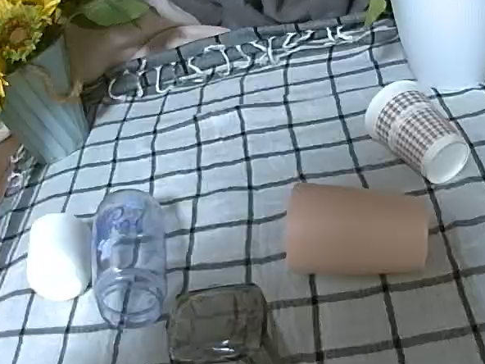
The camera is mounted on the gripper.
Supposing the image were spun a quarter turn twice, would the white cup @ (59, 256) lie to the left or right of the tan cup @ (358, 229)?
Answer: right
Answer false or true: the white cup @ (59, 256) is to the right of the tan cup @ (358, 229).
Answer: false
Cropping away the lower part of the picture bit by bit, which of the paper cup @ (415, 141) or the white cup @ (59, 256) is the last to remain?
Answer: the paper cup
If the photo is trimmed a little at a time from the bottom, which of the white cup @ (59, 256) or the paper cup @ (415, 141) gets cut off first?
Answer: the white cup
